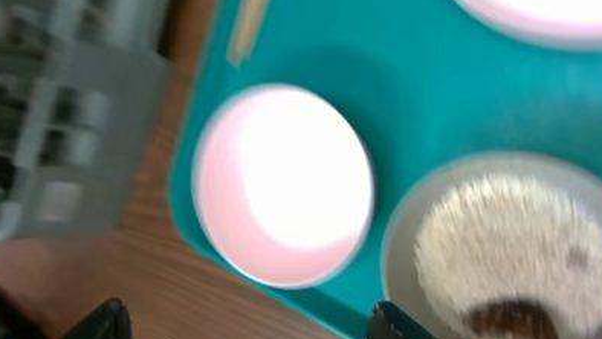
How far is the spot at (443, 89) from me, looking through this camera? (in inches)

11.9 inches from the camera.

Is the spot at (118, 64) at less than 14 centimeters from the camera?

No

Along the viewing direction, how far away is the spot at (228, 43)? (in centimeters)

Its depth is about 36.2 centimeters.

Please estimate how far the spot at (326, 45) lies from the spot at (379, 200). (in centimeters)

Roughly 10.9 centimeters.

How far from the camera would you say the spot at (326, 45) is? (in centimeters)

Close to 33.3 centimeters.

